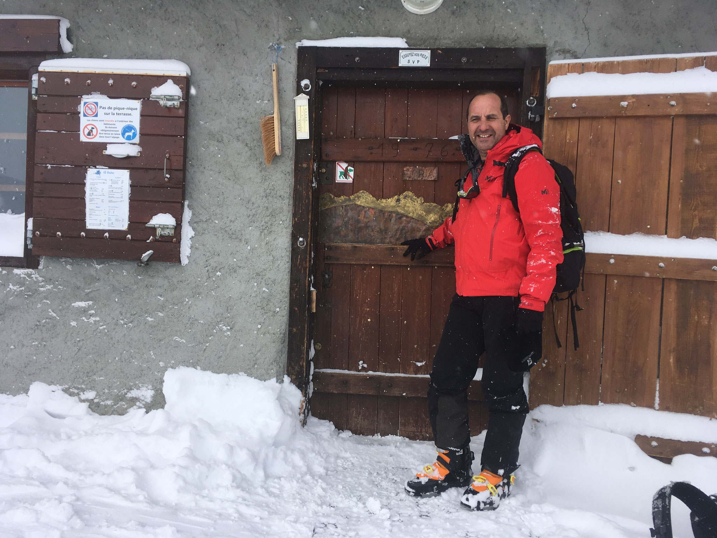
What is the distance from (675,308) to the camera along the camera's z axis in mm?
2430

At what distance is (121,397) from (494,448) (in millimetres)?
2307

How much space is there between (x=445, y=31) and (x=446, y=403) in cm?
215

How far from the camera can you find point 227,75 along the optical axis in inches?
111

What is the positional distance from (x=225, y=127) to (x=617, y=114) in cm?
229

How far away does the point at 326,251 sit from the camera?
3.02 m

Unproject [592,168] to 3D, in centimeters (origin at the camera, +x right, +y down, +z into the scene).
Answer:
(132, -56, 252)

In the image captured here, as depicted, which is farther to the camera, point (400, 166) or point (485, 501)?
point (400, 166)

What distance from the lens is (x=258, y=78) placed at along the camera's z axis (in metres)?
2.80

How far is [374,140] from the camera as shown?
2.98 meters

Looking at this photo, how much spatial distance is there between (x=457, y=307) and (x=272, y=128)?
1.56 m

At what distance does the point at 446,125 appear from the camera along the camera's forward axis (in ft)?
9.70

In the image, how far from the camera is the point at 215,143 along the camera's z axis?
284cm

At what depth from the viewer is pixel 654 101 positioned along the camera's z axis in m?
2.42

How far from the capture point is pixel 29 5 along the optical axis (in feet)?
9.53

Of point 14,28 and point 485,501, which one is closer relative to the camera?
point 485,501

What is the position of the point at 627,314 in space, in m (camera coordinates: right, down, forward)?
(1.49, 0.25, 2.49)

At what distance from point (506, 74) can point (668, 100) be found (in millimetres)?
871

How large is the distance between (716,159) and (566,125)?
0.77 metres

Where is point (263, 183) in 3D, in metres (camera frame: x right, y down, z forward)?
(-0.60, -0.54, 2.83)

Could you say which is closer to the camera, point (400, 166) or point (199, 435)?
point (199, 435)
